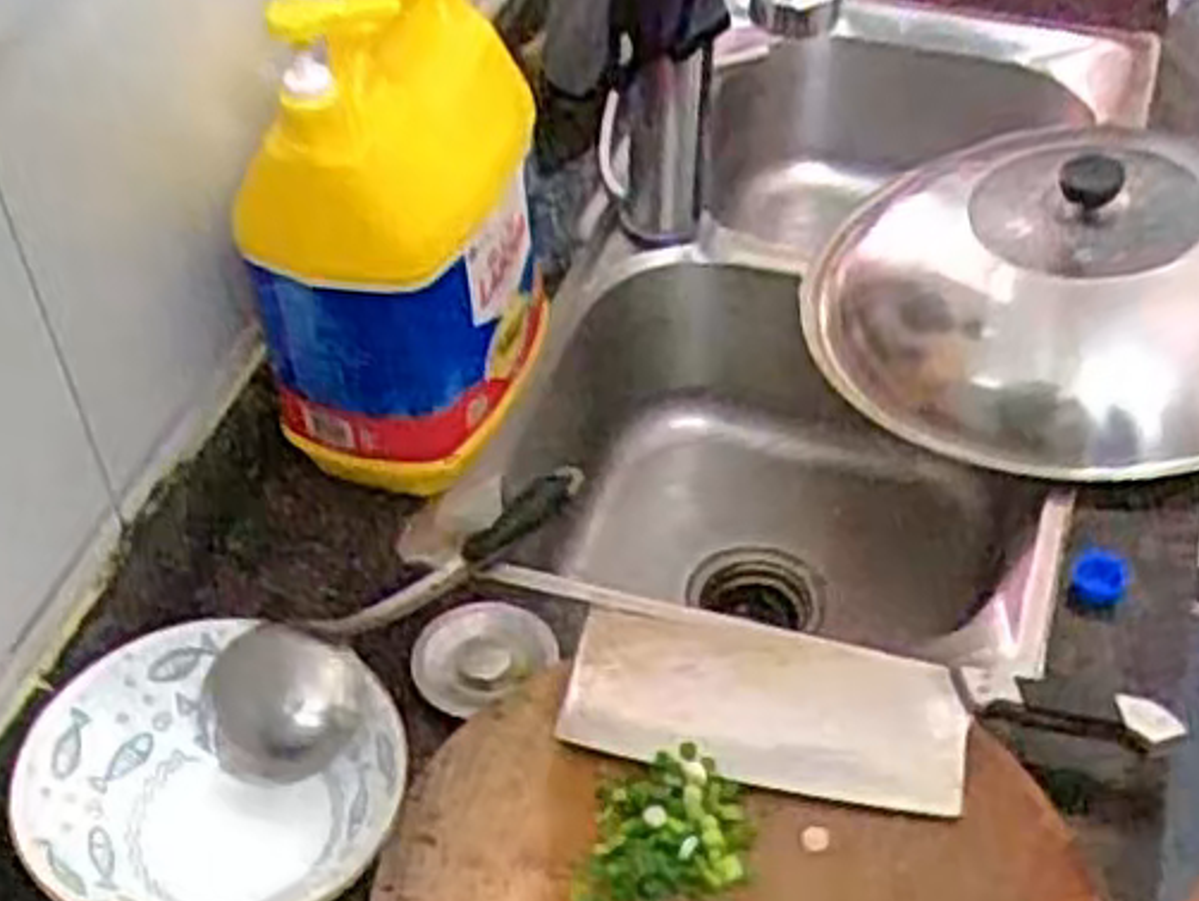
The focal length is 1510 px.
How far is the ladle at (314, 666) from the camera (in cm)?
87.5
